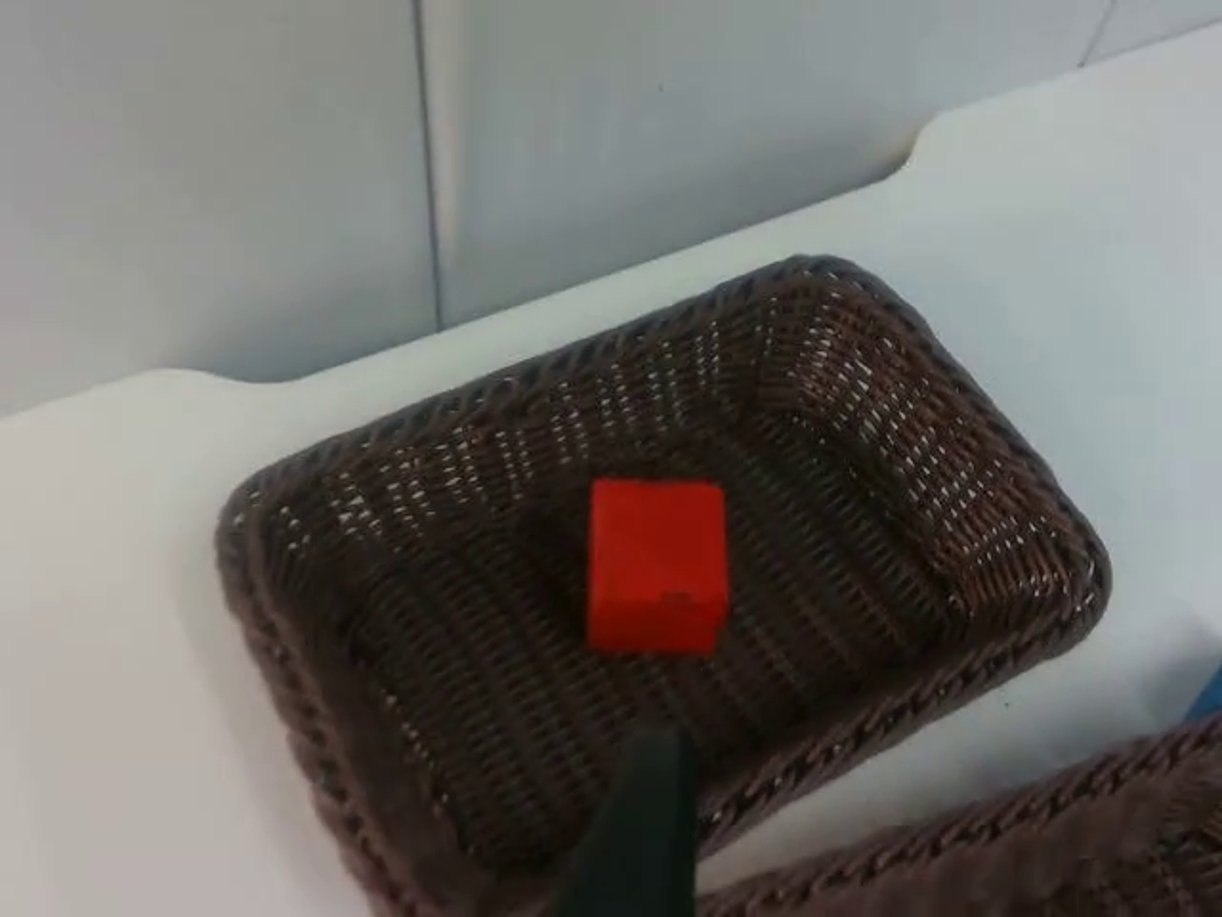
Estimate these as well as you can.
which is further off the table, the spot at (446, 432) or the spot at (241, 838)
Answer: The spot at (446, 432)
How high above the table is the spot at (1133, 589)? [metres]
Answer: 0.000 metres
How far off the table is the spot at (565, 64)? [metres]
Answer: 0.108 metres
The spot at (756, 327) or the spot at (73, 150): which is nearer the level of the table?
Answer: The spot at (756, 327)
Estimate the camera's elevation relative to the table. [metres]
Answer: 0.444 metres
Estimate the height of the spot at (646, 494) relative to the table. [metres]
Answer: 0.072 metres
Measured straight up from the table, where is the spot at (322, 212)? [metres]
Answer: 0.065 metres
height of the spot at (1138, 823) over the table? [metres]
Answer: 0.037 metres
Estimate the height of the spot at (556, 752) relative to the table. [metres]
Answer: 0.019 metres
